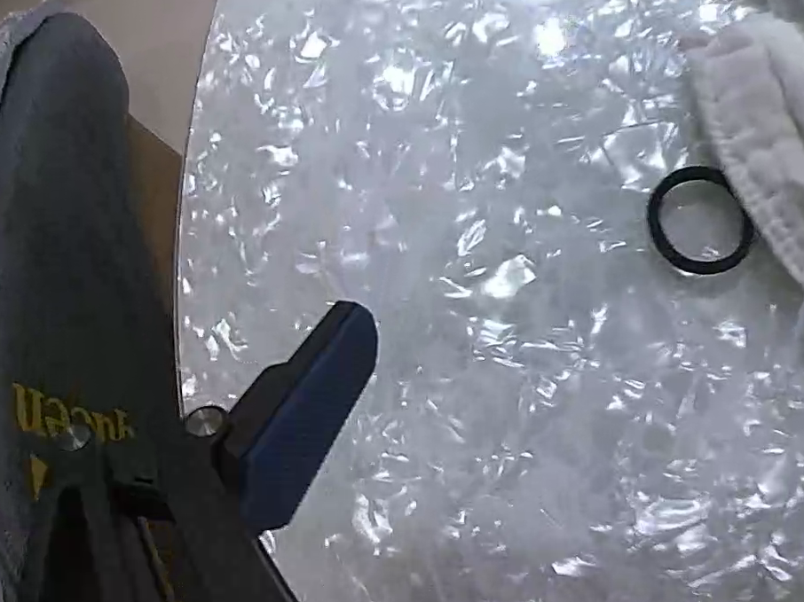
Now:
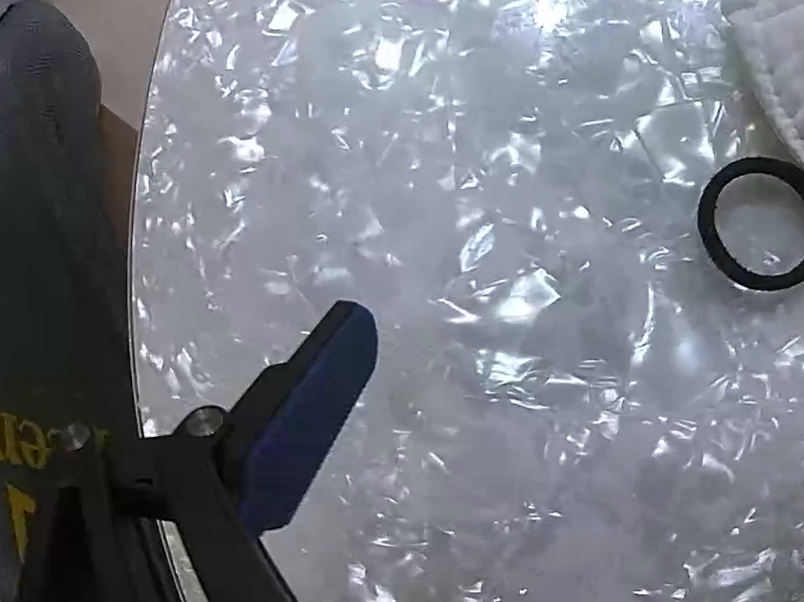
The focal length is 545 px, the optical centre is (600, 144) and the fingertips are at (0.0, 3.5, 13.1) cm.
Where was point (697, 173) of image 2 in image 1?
[651, 181]
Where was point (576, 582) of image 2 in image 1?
[542, 516]
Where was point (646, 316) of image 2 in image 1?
[604, 294]
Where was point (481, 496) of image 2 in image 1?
[466, 438]
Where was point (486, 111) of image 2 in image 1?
[482, 129]
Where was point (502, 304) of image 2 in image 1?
[490, 282]
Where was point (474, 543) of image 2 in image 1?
[459, 477]
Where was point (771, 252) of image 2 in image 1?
[709, 243]
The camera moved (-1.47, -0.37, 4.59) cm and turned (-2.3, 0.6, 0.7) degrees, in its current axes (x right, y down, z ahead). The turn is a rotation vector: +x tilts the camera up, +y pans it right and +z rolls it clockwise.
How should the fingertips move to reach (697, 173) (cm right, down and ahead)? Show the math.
Same point in image 1: (651, 181)
Lens distortion: small
Corrected for the turn = (651, 181) rotated by (2.3, -0.6, -0.7) degrees = (645, 158)
Disparity in x = 645 - 697 = -52 px
Pixels from centre = 645 - 600 = 45 px
Depth = (focal length · move right - pixels from centre · move ahead) / disparity = (545 · (-1.47) - 45 · 4.59) / (-52) = (-801.15 - 206.55) / (-52) = -1007.7 / (-52) = 19.4 cm
Right of the camera = (x - centre x) · depth / focal length = (697 - 600) · 19.4 / 545 = 3.5 cm
Down from the camera = (y - centre y) · depth / focal length = (173 - 144) · 19.4 / 545 = 1.0 cm
Offset = (right, down, depth) - fingertips = (3.5, 1.0, 19.4) - (0.0, 3.5, 13.1) = (3.5, -2.5, 6.3) cm
Between the fingers? no
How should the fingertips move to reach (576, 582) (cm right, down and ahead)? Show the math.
Same point in image 1: (542, 516)
Lens distortion: too large to triangulate
Depth by eye ≈ 12.9 cm
Right of the camera ≈ -0.8 cm
Down from the camera ≈ 13.7 cm
Offset = (right, down, depth) - fingertips = (-0.8, 13.7, 12.9) - (0.0, 3.5, 13.1) = (-0.8, 10.2, -0.2) cm
Between the fingers? no
